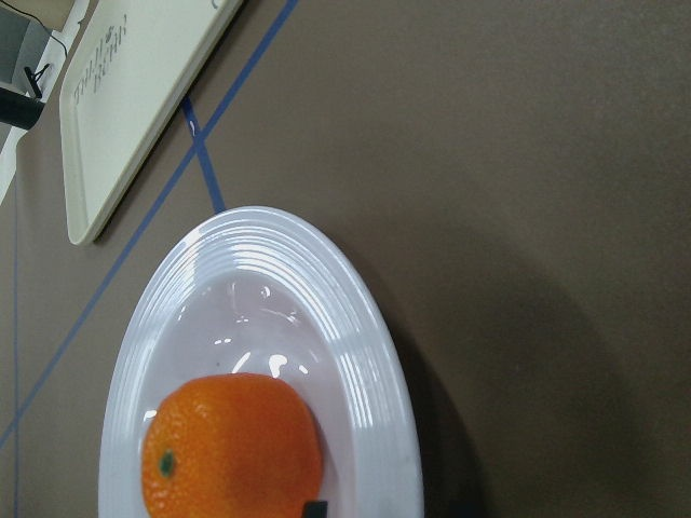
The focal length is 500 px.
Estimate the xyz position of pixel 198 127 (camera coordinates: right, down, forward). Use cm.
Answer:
(-10.4, -9.1, 34.9)

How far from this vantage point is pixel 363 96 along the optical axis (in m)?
0.237

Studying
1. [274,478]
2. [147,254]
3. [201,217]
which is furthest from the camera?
[147,254]

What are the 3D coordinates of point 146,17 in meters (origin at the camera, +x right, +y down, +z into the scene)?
(-0.184, -0.220, 0.456)

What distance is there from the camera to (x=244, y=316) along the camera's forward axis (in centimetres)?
23.6

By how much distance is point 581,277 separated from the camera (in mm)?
154

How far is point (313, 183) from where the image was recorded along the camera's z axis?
251 millimetres

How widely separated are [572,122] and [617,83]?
0.017 m

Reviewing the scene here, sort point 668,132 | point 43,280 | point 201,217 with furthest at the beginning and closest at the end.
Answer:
point 43,280
point 201,217
point 668,132

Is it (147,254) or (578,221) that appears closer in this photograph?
(578,221)

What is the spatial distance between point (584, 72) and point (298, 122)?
0.148 m

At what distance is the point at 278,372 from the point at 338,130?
11.9 centimetres

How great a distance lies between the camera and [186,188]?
34.7 cm

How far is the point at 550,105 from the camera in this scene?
171mm

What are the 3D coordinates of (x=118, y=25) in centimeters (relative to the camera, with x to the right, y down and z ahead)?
(-23.5, -23.9, 51.2)

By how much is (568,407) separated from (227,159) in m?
0.243

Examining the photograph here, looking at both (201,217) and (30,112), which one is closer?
(201,217)

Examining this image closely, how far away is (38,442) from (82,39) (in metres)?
0.430

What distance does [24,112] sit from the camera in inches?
43.20

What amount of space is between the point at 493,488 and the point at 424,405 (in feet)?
0.118

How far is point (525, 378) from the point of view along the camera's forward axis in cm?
16.1

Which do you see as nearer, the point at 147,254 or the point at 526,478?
the point at 526,478

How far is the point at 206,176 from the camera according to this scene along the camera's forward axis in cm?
32.9
